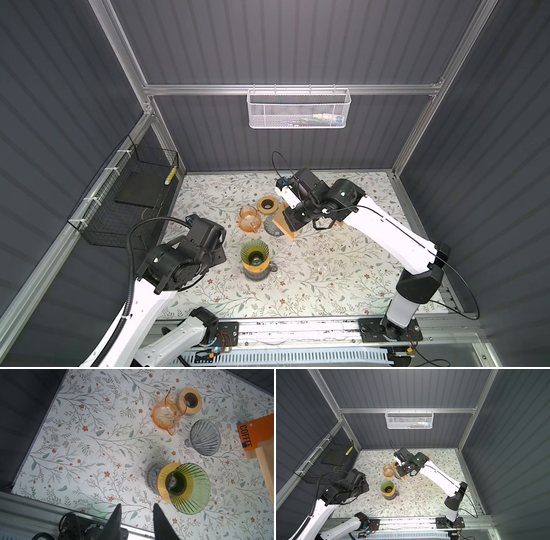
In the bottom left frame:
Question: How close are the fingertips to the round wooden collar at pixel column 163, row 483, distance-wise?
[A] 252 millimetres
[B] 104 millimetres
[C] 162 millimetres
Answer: [C]

